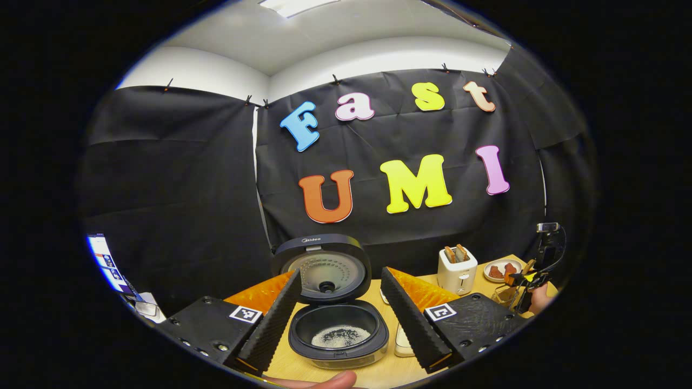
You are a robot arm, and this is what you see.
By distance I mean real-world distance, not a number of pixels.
Question: How far does the spot at (417, 203) sit from the spot at (419, 143)?
Answer: 13.5 inches

Question: Tell me the distance from the viewpoint to the spot at (246, 225).
Answer: 34.2 inches

Question: Can you tell me which is farther away, the spot at (256, 186) or the spot at (362, 215)?
Answer: The spot at (256, 186)

Question: What's the 3D distance the spot at (410, 155) to the spot at (256, 186)?
Answer: 36.3 inches

